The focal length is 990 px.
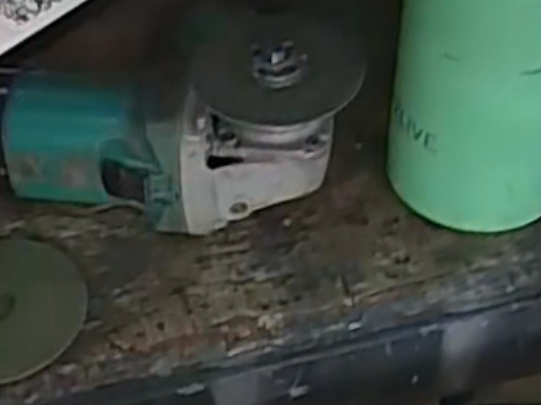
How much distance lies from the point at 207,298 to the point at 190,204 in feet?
0.15

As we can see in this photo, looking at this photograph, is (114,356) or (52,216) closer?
(114,356)

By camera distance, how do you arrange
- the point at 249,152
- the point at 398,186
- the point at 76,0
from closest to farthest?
the point at 249,152 → the point at 398,186 → the point at 76,0

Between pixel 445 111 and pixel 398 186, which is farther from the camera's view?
pixel 398 186

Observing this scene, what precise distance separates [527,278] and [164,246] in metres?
0.17

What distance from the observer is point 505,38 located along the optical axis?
400mm

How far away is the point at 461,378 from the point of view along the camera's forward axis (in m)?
0.52

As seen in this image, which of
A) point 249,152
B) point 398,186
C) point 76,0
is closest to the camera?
point 249,152

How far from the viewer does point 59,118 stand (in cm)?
45.0

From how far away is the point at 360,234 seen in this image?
19.05 inches

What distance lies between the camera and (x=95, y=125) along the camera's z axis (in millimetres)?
448

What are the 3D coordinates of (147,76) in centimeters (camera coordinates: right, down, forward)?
(-6.3, -6.5, 50.4)

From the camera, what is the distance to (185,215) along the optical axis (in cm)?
45.6

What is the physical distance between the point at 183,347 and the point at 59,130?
0.12m

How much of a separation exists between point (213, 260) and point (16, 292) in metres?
0.10

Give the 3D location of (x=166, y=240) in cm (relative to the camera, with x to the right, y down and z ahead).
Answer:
(-5.0, 1.8, 47.5)

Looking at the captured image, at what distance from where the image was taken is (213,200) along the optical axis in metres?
0.45

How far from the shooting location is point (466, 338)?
1.592 feet

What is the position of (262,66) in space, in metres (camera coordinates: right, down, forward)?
(-0.003, -0.058, 0.423)

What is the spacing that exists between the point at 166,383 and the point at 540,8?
22.6cm

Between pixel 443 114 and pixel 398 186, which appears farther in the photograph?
pixel 398 186

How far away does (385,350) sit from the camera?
472 mm

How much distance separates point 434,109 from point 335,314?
0.10 m
